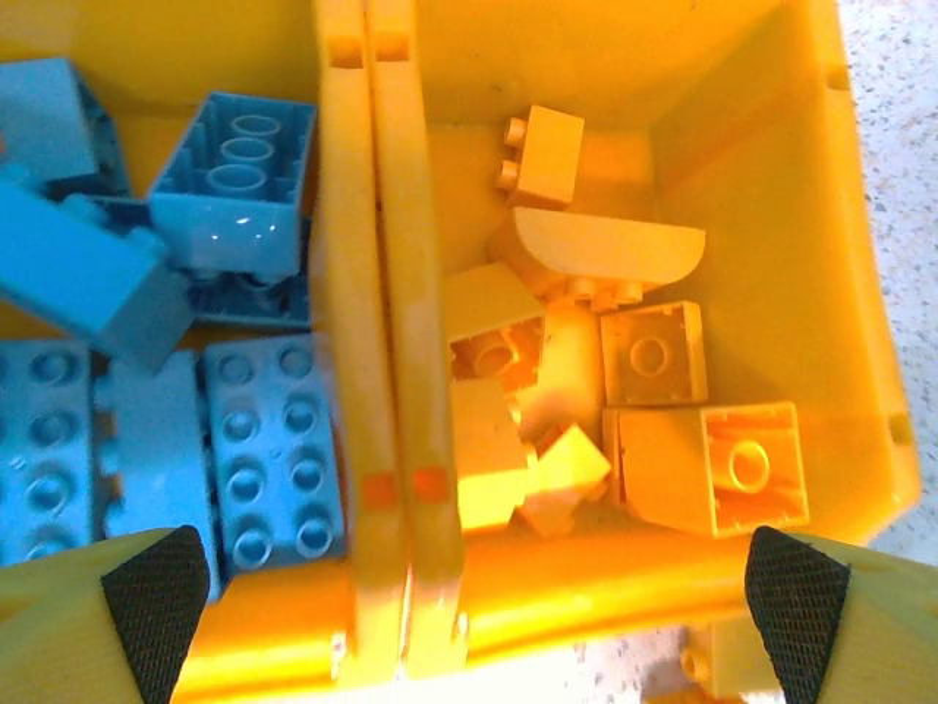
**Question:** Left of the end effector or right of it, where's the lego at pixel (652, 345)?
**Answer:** right

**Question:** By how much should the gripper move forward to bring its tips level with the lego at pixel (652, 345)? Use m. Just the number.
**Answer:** 0.101

